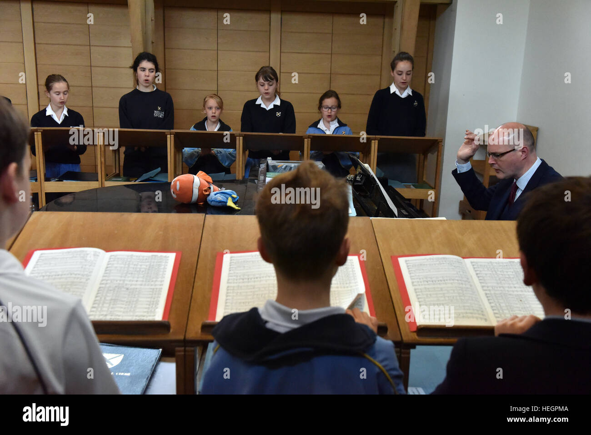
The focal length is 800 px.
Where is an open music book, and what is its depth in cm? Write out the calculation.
Position in the image: (262, 284)
Endpoints: (214, 284), (368, 285)
Size in the image = √((368 - 214)² + (285 - 284)²) = 154 px
Real size ≈ 42.1 cm
Depth = focal length · real size / size in the image = 800 · 42.1 / 154 = 218.7 cm
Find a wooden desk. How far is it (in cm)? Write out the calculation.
Position in the image: (246, 242)
Endpoints: (195, 282), (381, 265)
Size in the image = √((381 - 195)² + (282 - 265)²) = 187 px
Real size ≈ 54.0 cm
Depth = focal length · real size / size in the image = 800 · 54.0 / 187 = 231.0 cm
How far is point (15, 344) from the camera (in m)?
1.657
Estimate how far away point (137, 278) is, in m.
2.205
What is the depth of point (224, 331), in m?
1.801
